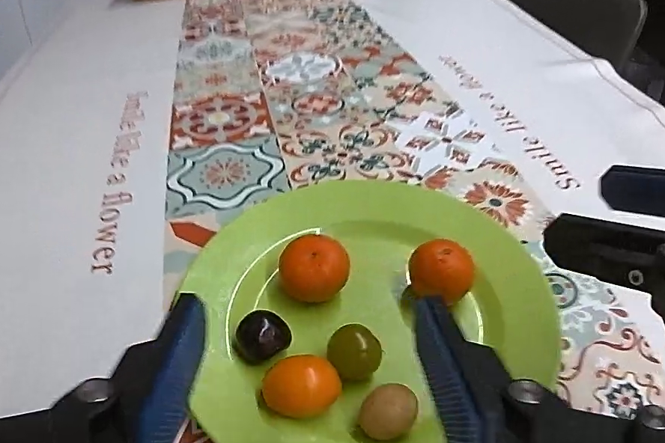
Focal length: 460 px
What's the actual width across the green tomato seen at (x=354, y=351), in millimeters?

26 millimeters.

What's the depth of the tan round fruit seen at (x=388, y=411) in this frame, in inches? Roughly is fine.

7 inches.

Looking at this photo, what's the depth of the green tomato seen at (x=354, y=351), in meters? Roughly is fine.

0.22 meters.

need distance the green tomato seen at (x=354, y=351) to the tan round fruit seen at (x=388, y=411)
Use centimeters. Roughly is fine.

4 centimeters.

